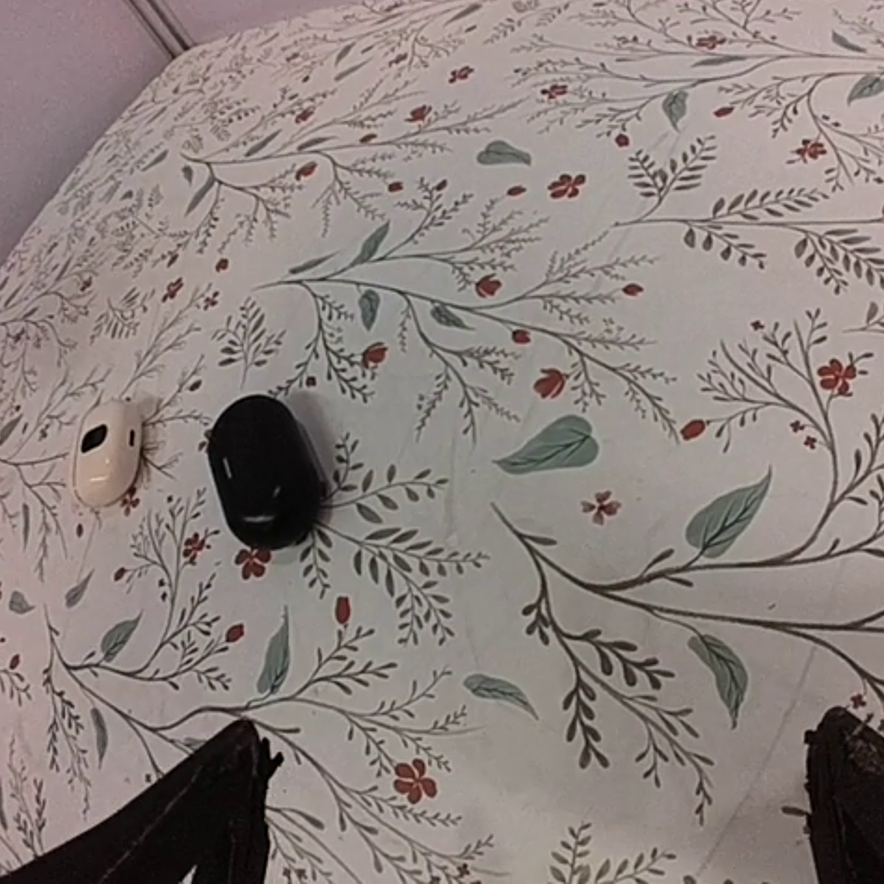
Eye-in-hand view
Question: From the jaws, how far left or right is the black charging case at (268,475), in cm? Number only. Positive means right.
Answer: -9.2

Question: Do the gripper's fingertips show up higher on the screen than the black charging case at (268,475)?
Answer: no

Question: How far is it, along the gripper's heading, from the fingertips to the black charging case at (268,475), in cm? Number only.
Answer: 12.1

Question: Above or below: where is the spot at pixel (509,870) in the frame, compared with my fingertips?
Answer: below

